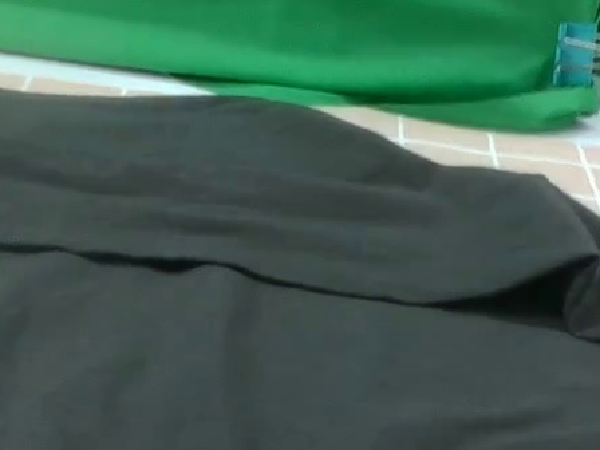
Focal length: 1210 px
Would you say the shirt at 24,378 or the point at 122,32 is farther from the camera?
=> The point at 122,32.
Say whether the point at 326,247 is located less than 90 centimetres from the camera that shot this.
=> Yes.
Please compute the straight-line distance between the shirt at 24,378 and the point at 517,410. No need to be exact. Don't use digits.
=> Seventeen centimetres.
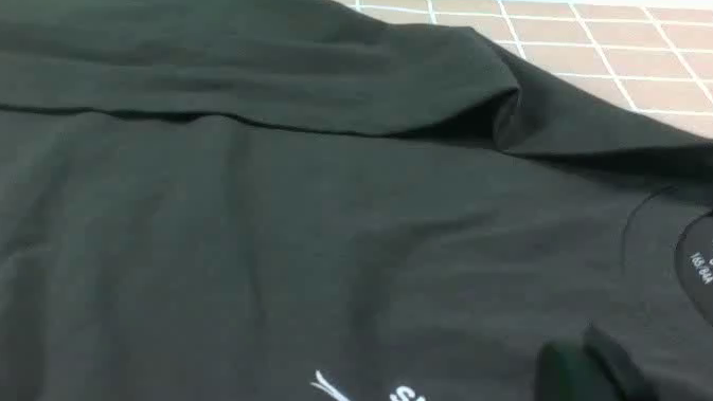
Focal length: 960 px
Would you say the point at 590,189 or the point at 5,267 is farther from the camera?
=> The point at 590,189.
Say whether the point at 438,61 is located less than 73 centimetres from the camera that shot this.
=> Yes.
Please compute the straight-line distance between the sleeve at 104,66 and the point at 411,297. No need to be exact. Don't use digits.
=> Twenty-two centimetres.
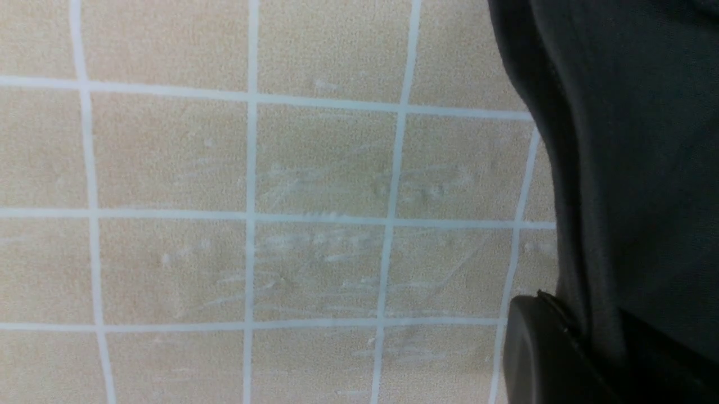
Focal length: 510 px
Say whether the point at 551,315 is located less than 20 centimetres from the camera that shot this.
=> Yes.
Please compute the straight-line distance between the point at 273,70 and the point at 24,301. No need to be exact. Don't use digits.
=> Eleven centimetres.
